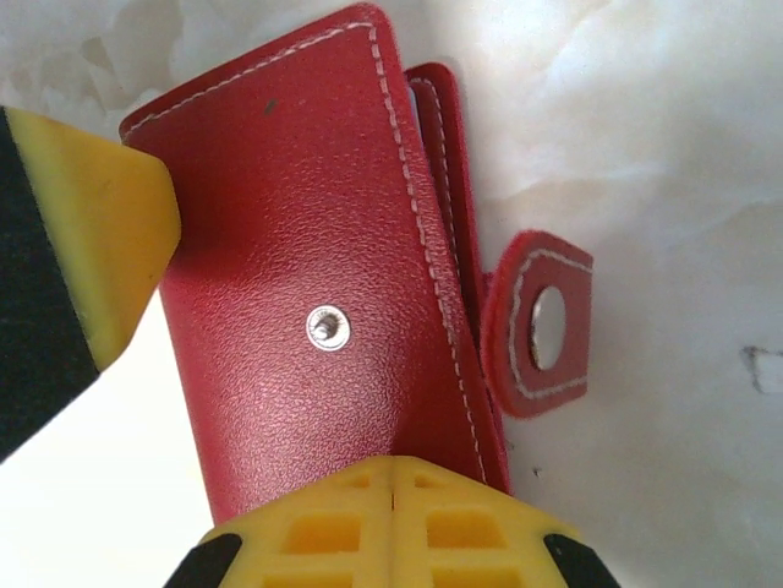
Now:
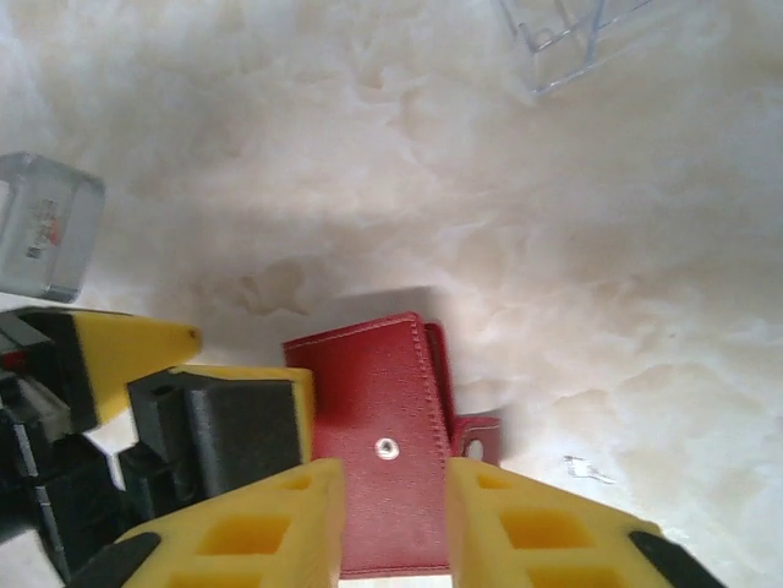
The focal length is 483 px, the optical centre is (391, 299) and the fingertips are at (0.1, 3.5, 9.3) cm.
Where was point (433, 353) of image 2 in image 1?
[433, 132]
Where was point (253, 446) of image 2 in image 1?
out of view
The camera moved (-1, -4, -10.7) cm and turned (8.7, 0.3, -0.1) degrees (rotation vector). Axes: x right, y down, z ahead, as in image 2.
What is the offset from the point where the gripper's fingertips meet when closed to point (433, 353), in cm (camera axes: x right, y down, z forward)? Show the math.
In image 1: (433, 132)
Lens distortion: small
With the camera's turn undone = (433, 132) rotated by (-8.7, -0.3, 0.1) degrees = (429, 211)
Disparity in y = 211 − 353 = -142 px
Pixels from centre = 211 − 299 = -88 px
Depth = (focal length × move down − pixels from centre × move ahead) ÷ disparity = (483 × (-4) − (-88) × (-10.7)) ÷ (-142) = (-1932 − 941.6) ÷ (-142) = -2873.6 ÷ (-142) = 20.2 cm
Right of the camera = (x − centre x) × depth ÷ focal length = (433 − 391) × 20.2 ÷ 483 = 1.8 cm
Down from the camera = (y − centre y) × depth ÷ focal length = (353 − 299) × 20.2 ÷ 483 = 2.3 cm
Offset = (right, down, depth) − fingertips = (1.8, 2.3, 20.2) − (0.1, 3.5, 9.3) = (1.7, -1.2, 10.9) cm
Between the fingers? no
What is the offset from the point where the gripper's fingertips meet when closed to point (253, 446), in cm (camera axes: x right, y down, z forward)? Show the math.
In image 1: out of view, so can't triangulate
Estimated depth ≈ 15.3 cm
Right of the camera = (x − centre x) × depth ÷ focal length = (253 − 391) × 15.3 ÷ 483 = -4.4 cm
Down from the camera = (y − centre y) × depth ÷ focal length = (446 − 299) × 15.3 ÷ 483 = 4.7 cm
Offset = (right, down, depth) − fingertips = (-4.4, 4.7, 15.3) − (0.1, 3.5, 9.3) = (-4.5, 1.2, 6.0) cm
Between the fingers? no
